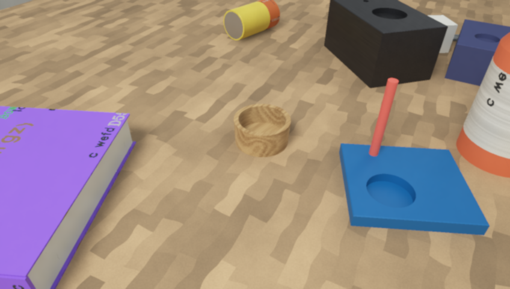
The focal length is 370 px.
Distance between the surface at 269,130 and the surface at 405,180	0.099 m
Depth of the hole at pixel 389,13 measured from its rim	0.005 m
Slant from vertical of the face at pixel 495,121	0 deg
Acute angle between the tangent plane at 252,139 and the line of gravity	2 deg
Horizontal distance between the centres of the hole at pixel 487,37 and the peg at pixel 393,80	0.196 m
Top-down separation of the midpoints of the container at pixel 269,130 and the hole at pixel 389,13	0.176 m
